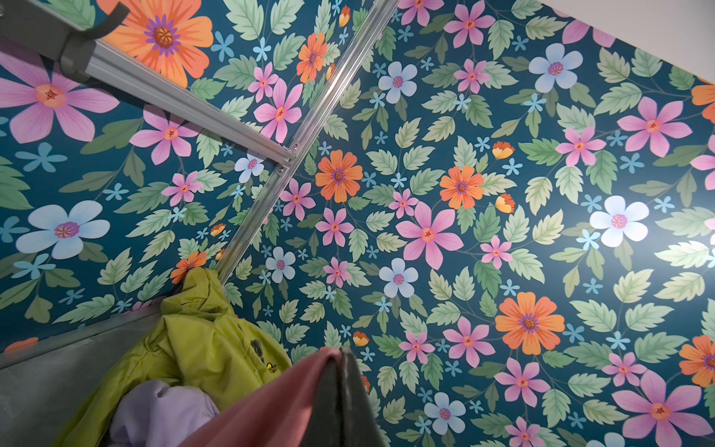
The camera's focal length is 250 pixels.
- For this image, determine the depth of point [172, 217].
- 454mm
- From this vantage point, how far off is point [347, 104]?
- 604mm
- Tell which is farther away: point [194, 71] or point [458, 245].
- Point [458, 245]
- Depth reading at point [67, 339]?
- 396mm
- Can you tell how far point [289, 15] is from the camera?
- 394mm
